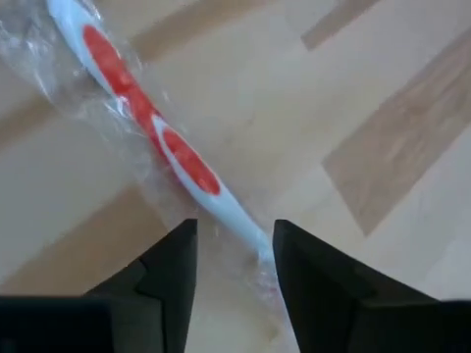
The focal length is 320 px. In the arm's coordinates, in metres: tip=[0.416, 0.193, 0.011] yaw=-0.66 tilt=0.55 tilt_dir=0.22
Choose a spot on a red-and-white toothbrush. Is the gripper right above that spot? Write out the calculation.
Red-and-white toothbrush: at (93, 49)
Where the gripper would land: (219, 228)
Error right in the picture ≈ -0.047 m
Error up in the picture ≈ 0.061 m
Picture right, in the arm's axes = (cos(yaw), sin(yaw)) = (cos(-0.66), sin(-0.66)) = (0.790, -0.613)
Picture up, in the arm's axes = (-sin(yaw), cos(yaw)) = (0.613, 0.790)
Move = error right × picture right + error up × picture up = -0.047 × (0.790, -0.613) + 0.061 × (0.613, 0.790) = (0.000, 0.077) m
New position = tip + move = (0.416, 0.193) + (0.000, 0.077) = (0.416, 0.270) m
Distance to move = √(0.000² + 0.077²) = 0.077 m
Lined up (within 0.02 m)? 0.077 ≥ 0.02, so no
